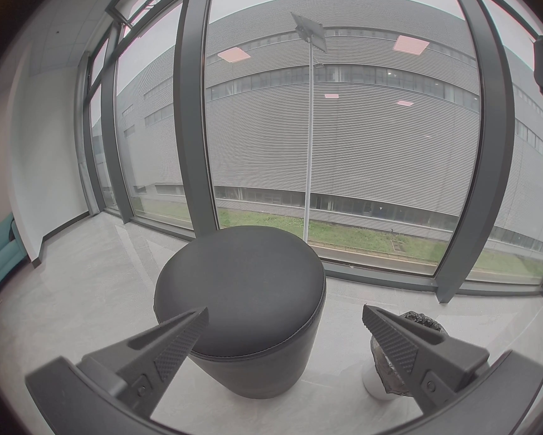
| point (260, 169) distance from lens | 0.808 meters. |
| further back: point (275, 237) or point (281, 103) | Point (281, 103). |
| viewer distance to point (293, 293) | 0.213 meters. |
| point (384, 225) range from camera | 0.668 meters. |
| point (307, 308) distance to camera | 0.195 meters. |
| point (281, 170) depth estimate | 0.769 meters. |
